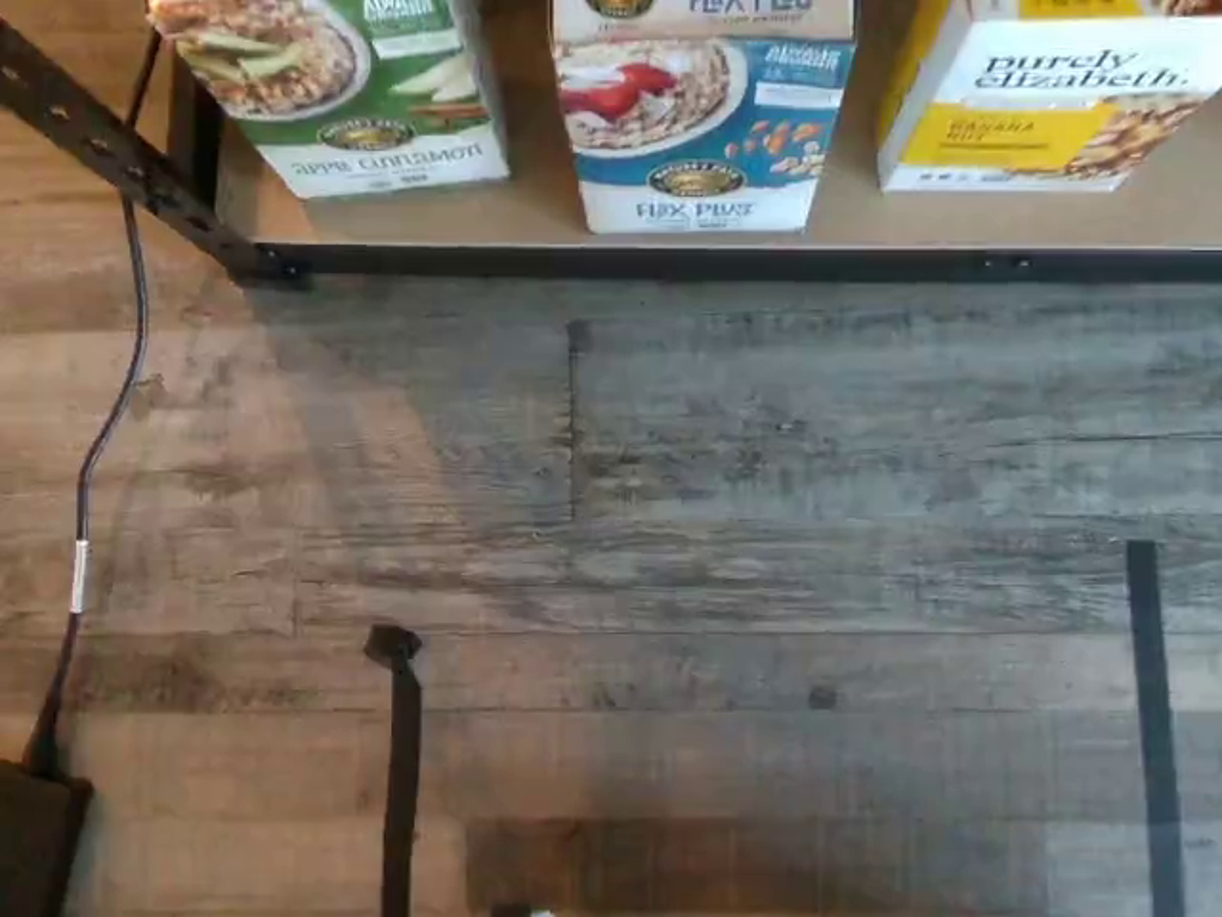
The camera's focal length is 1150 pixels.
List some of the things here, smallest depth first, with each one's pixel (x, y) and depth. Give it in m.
blue oatmeal box: [680, 115], 0.529 m
yellow white granola box: [984, 94], 0.532 m
green oatmeal box: [342, 98], 0.555 m
black metal shelf: [178, 186], 0.600 m
black power adapter: [42, 809], 0.718 m

